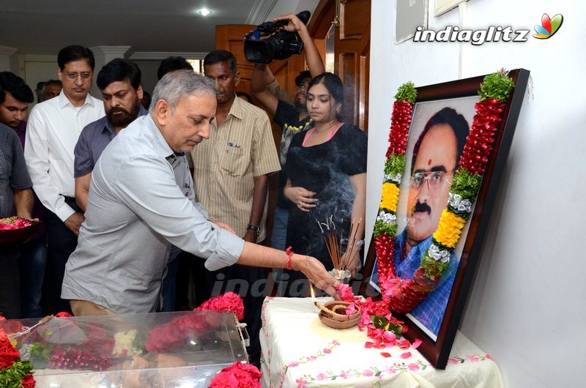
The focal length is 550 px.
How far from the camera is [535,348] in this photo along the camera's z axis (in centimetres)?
136

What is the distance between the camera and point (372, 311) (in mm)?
1688

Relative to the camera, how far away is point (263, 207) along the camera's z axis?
130 inches

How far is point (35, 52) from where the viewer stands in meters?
10.1

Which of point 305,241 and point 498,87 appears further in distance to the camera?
point 305,241

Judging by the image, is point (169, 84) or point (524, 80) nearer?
point (524, 80)

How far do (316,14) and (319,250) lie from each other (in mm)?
1626

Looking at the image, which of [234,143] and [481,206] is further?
[234,143]

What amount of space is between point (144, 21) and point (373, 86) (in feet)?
18.4

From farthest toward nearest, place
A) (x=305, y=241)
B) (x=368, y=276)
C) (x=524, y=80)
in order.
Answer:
(x=305, y=241)
(x=368, y=276)
(x=524, y=80)

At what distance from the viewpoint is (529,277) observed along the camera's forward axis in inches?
54.7

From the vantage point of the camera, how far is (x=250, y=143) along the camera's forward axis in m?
3.25

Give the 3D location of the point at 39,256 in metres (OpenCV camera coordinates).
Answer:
(-1.61, 0.40, 3.48)

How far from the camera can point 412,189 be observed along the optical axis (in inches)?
69.4

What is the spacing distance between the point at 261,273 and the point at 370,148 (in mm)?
1210

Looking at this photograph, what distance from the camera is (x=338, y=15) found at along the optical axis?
10.4 ft

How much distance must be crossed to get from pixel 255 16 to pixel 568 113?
5350 millimetres

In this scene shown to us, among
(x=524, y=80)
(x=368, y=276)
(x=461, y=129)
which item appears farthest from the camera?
(x=368, y=276)

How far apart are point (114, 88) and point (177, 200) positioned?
1450 millimetres

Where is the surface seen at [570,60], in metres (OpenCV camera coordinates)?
(0.62, -0.30, 1.22)

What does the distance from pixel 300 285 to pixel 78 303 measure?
4.61ft

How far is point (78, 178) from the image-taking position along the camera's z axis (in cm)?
309

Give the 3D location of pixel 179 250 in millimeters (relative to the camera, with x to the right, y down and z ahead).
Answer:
(-558, 277, 2701)
